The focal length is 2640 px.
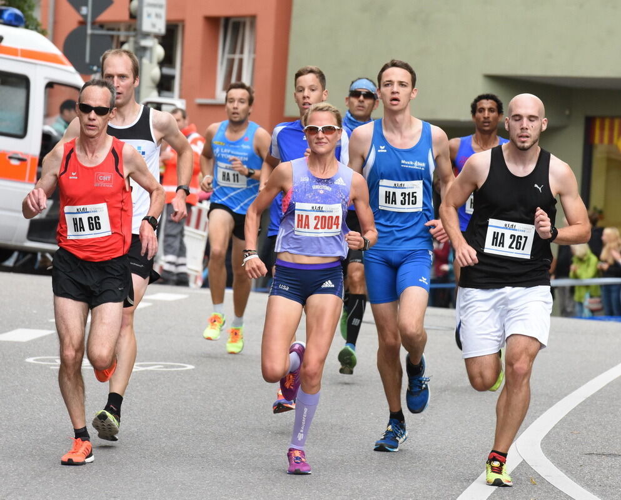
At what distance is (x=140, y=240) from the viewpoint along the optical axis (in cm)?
1605

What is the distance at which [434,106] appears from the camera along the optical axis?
153ft

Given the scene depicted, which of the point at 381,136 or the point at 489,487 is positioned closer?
the point at 489,487

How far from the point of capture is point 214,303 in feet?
77.9

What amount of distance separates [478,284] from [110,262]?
202 cm

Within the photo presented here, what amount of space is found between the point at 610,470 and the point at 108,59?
3938 mm

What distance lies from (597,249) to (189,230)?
585 cm

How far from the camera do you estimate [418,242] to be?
16.1 meters

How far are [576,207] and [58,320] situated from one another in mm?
2848

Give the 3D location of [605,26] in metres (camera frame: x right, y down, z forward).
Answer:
(4.78, -3.62, 42.81)

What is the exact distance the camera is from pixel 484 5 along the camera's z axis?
148ft

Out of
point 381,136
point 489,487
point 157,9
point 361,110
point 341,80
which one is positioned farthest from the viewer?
point 341,80

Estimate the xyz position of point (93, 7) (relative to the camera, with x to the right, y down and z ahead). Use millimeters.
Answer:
(-3161, -3539, 38500)

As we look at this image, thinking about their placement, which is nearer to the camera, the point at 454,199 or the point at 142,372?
the point at 454,199

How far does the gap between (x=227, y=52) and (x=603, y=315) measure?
1943 centimetres

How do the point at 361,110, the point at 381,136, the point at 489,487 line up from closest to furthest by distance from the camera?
the point at 489,487 < the point at 381,136 < the point at 361,110

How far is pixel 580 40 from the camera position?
43.2 metres

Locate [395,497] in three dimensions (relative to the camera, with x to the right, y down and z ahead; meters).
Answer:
(0.43, 1.24, 13.28)

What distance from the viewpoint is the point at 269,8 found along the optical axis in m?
50.2

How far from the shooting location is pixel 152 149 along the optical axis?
53.6ft

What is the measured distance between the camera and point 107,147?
1459 cm

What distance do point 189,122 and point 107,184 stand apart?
123 feet

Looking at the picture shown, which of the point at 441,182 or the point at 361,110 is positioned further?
the point at 361,110
